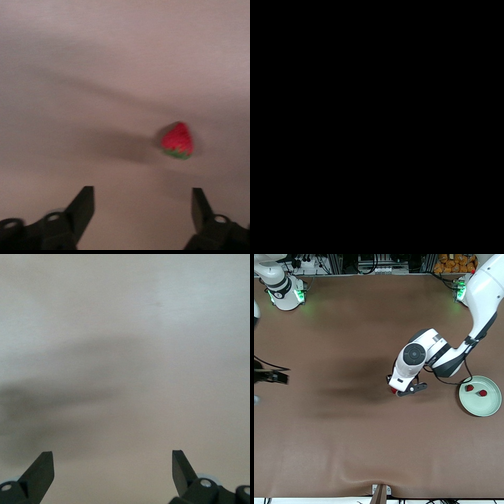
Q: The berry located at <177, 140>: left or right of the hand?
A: The answer is right.
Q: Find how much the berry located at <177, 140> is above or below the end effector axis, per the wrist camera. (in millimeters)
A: You need 44 millimeters up.
